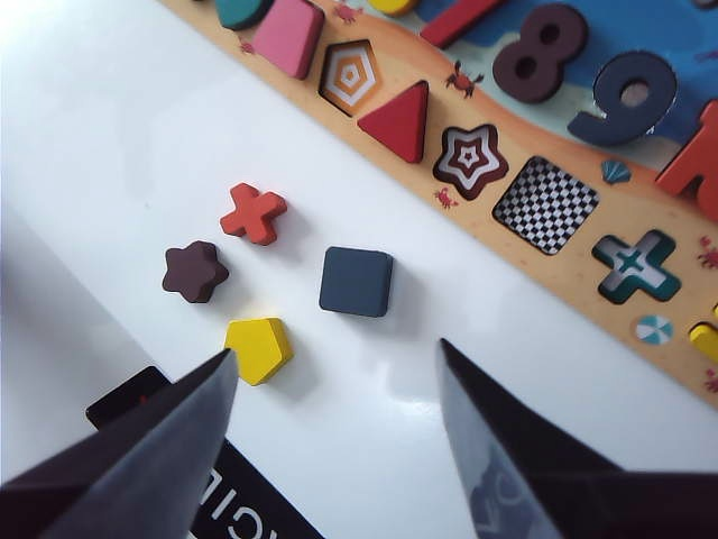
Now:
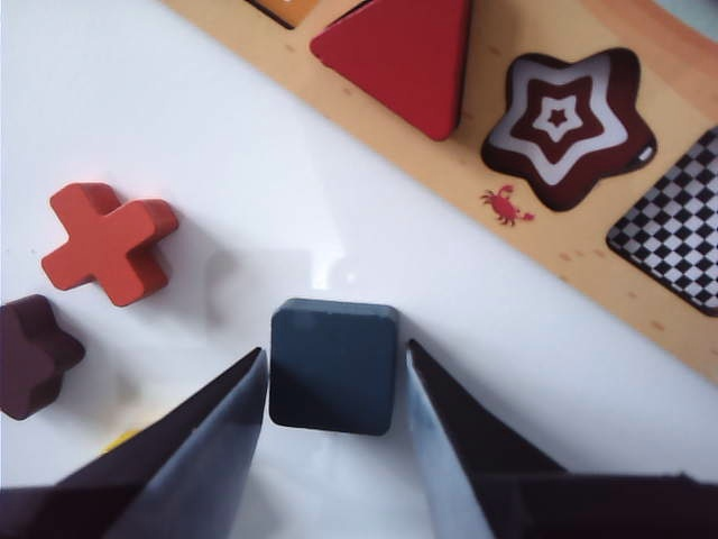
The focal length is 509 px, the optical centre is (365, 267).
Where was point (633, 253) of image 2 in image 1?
[509, 223]
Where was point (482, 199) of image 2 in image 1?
[434, 195]
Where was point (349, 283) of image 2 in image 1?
[368, 241]
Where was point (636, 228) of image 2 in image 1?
[509, 210]
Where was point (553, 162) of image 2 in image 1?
[468, 177]
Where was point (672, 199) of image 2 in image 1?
[523, 194]
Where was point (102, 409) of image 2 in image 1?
[232, 308]
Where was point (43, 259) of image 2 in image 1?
[221, 219]
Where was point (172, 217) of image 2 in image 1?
[284, 204]
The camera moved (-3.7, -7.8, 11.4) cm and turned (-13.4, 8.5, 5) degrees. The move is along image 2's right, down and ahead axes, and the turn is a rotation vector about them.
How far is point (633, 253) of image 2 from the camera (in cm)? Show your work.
Match in image 1: (509, 223)
Lens distortion: small
With the camera's turn undone = (509, 223) rotated by (13.4, -8.5, -5) degrees = (425, 92)
Parallax in x = 425 - 633 = -208 px
Pixels from centre = 425 - 365 = 60 px
Depth = (focal length * move right - pixels from centre * move ahead) / parallax = (509 * (-3.7) - 60 * 11.4) / (-208) = (-1883.3 - 684) / (-208) = -2567.3 / (-208) = 12.3 cm
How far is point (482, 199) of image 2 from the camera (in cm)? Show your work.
Match in image 1: (434, 195)
Lens distortion: small
With the camera's turn undone = (434, 195) rotated by (13.4, -8.5, -5) degrees = (347, 65)
Parallax in x = 347 - 482 = -135 px
Pixels from centre = 347 - 365 = -18 px
Depth = (focal length * move right - pixels from centre * move ahead) / parallax = (509 * (-3.7) - (-18) * 11.4) / (-135) = (-1883.3 - (-205.2)) / (-135) = -1678.1 / (-135) = 12.4 cm
